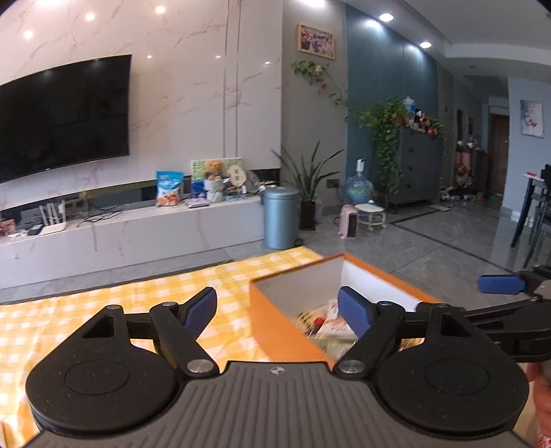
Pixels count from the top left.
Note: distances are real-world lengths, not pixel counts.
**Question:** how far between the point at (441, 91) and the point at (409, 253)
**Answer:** Roughly 3.169 metres.

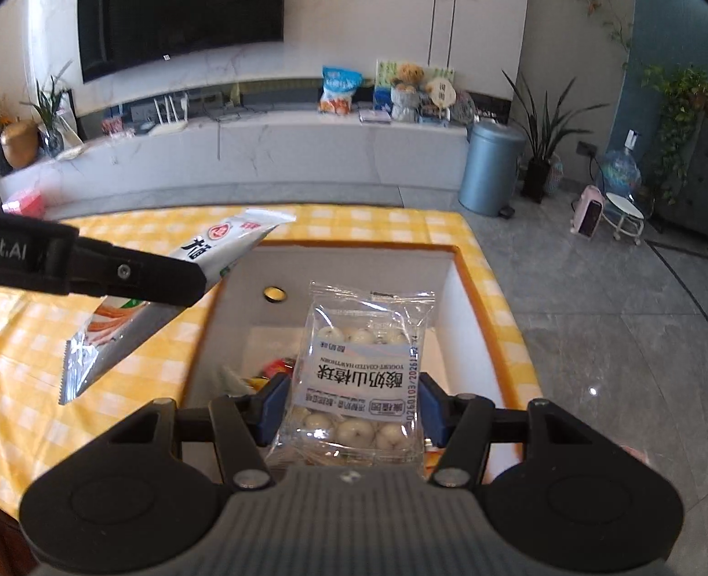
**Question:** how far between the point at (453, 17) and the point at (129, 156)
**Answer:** Roughly 1.749 metres.

